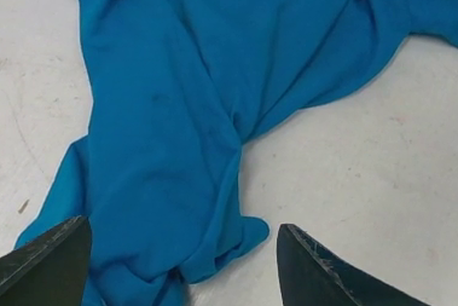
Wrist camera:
The blue cloth at [243, 4] sideways from the fingers: how far, in cm?
Something like 3.8 centimeters to the right.
Tool tip moves 60 centimeters along its heading. Still short of the blue cloth at [243, 4] afterwards? (Y/N)
N.
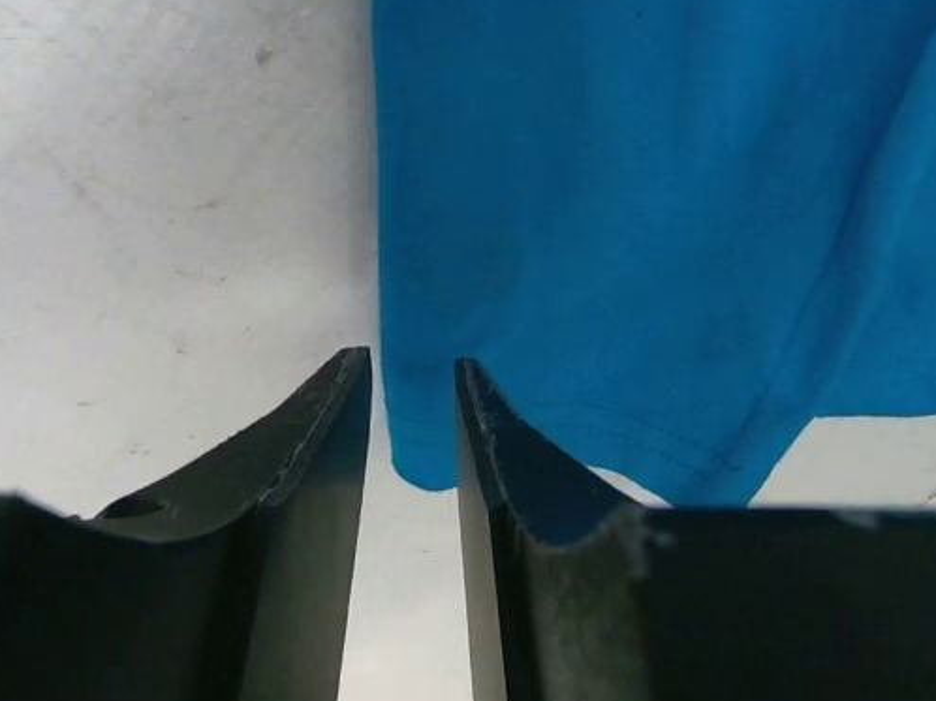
The blue cloth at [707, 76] sideways from the fingers: how far, in cm?
Something like 5.6 centimeters to the right.
Tool tip moves 7.3 centimeters along its heading. Still short of the blue cloth afterwards? (Y/N)
N.
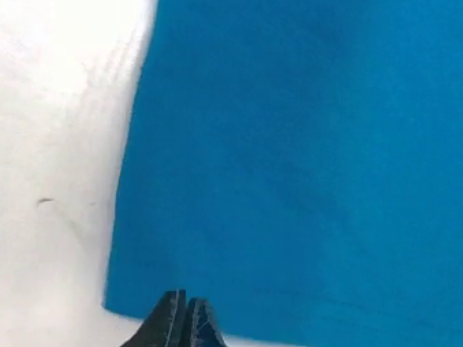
The blue cloth at [385, 152] sideways from the fingers: how far, in cm?
Something like 6.0 centimeters to the right.
Tool tip moves 9.1 centimeters along its heading. Still short of the blue cloth at [385, 152] afterwards? (Y/N)
N.
